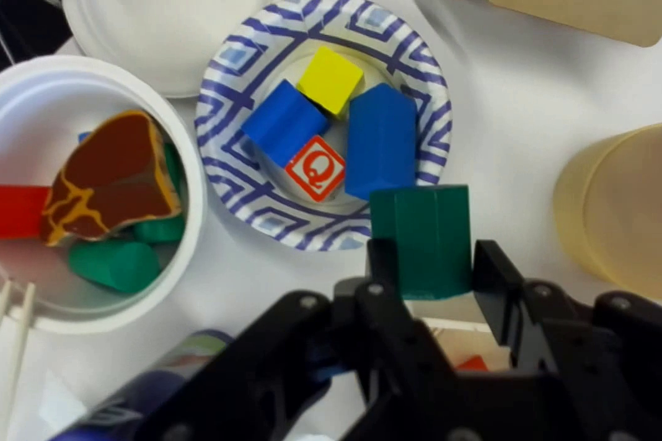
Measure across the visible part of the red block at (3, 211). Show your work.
Physical size ~ 3.0 cm
Opposite edges: (3, 184), (3, 239)
Size in the image = 239 - 184 = 55 px
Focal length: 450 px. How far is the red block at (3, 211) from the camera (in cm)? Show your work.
Distance = focal length * physical size / size in the image = 450 * 3.0 / 55 = 24.5 cm
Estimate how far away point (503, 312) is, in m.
0.136
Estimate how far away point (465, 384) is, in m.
0.089
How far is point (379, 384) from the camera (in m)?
0.104
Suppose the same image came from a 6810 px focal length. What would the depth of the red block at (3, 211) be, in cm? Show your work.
Distance = focal length * physical size / size in the image = 6810 * 3.0 / 55 = 371.5 cm
